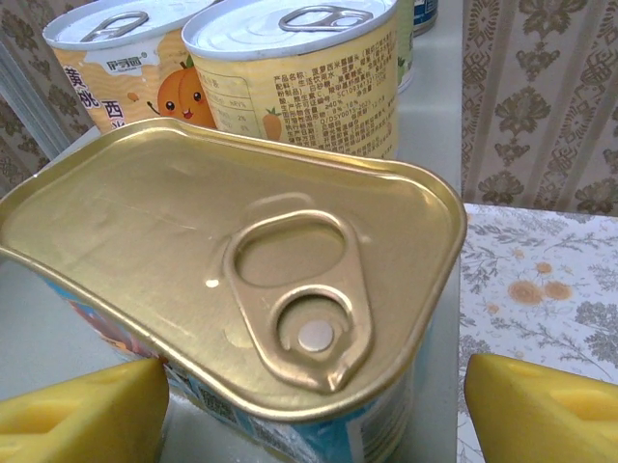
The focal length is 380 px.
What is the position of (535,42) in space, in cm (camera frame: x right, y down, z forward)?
(27.5, -23.2, 45.8)

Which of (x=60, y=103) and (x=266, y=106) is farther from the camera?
(x=60, y=103)

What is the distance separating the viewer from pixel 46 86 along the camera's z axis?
75.2cm

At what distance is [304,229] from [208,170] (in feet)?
0.101

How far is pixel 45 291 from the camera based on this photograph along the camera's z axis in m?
0.135

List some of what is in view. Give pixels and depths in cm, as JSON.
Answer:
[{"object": "tin", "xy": [232, 260], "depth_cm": 6.5}]

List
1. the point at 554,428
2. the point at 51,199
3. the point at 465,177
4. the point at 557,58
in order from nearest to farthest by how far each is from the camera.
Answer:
the point at 554,428 < the point at 51,199 < the point at 557,58 < the point at 465,177

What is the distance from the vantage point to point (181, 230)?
0.240 ft

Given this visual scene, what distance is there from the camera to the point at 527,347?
0.449 m

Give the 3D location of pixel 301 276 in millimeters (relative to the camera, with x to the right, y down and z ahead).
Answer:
(-2, 7, 63)

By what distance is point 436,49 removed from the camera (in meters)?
0.238

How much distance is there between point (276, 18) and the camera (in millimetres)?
131

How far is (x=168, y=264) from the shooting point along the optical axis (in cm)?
6.7

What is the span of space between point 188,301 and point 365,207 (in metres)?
0.036

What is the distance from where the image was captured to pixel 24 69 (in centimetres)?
73.8

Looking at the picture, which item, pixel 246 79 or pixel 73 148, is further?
pixel 73 148

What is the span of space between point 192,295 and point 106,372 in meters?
0.037

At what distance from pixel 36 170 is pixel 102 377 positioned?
95.5 cm
